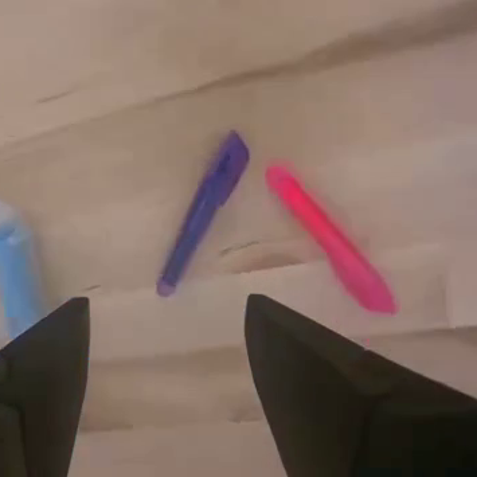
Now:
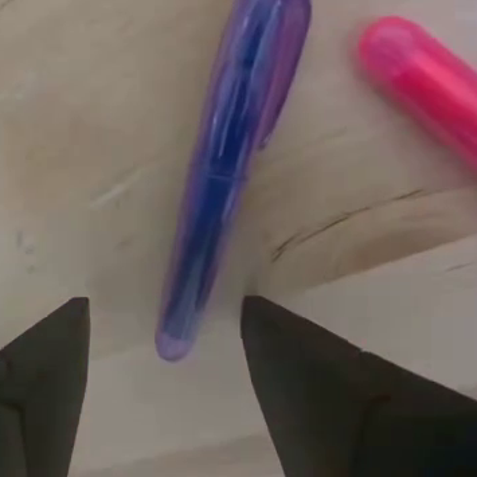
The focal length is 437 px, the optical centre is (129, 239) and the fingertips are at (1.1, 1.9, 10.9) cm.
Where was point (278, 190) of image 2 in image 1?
[226, 225]
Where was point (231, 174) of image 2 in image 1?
[206, 212]
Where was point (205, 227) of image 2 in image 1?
[191, 233]
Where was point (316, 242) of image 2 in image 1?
[240, 252]
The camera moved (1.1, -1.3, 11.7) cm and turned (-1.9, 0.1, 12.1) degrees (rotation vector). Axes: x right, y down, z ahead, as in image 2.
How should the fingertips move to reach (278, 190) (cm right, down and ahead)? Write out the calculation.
Same point in image 1: (226, 225)
Lens distortion: small
Without the rotation = (226, 225) rotated by (1.9, -0.1, -12.1) degrees = (219, 191)
Parallax in x = 219 - 278 = -59 px
Pixels from centre = 219 - 129 = 90 px
Depth = (focal length · move right - pixels from centre · move ahead) / parallax = (437 · 1.1 - 90 · 11.7) / (-59) = (480.7 - 1053) / (-59) = -572.3 / (-59) = 9.7 cm
Right of the camera = (x - centre x) · depth / focal length = (278 - 129) · 9.7 / 437 = 3.3 cm
Down from the camera = (y - centre y) · depth / focal length = (190 - 239) · 9.7 / 437 = -1.1 cm
From the fingertips = (right, down, depth) - fingertips = (3.3, -1.1, 9.7) - (1.1, 1.9, 10.9) = (2.2, -3.0, -1.2) cm
If I closed now, would that point be between the fingertips? no
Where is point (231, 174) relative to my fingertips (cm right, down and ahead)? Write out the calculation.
Same point in image 1: (206, 212)
Lens distortion: small
Without the rotation = (206, 212) rotated by (1.9, -0.1, -12.1) degrees = (197, 182)
Parallax in x = 197 - 231 = -34 px
Pixels from centre = 197 - 129 = 68 px
Depth = (focal length · move right - pixels from centre · move ahead) / parallax = (437 · 1.1 - 68 · 11.7) / (-34) = (480.7 - 795.6) / (-34) = -314.9 / (-34) = 9.3 cm
Right of the camera = (x - centre x) · depth / focal length = (231 - 129) · 9.3 / 437 = 2.2 cm
Down from the camera = (y - centre y) · depth / focal length = (174 - 239) · 9.3 / 437 = -1.4 cm
From the fingertips = (right, down, depth) - fingertips = (2.2, -1.4, 9.3) - (1.1, 1.9, 10.9) = (1.1, -3.3, -1.6) cm
If I closed now, would that point be between the fingertips? no
